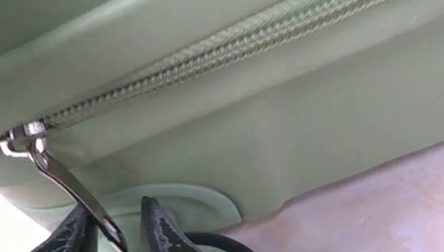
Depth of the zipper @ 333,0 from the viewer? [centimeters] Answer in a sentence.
From where the picture was taken, the zipper @ 333,0 is about 12.2 cm away.
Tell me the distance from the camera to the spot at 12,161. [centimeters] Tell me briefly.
The spot at 12,161 sits 13.3 cm from the camera.
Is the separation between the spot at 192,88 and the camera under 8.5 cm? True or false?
False
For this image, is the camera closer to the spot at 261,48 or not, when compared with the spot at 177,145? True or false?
True
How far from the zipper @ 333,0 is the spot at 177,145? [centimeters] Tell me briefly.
The spot at 177,145 and the zipper @ 333,0 are 6.3 cm apart.
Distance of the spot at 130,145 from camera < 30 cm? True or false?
True
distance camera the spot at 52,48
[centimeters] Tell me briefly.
The spot at 52,48 sits 10.7 cm from the camera.
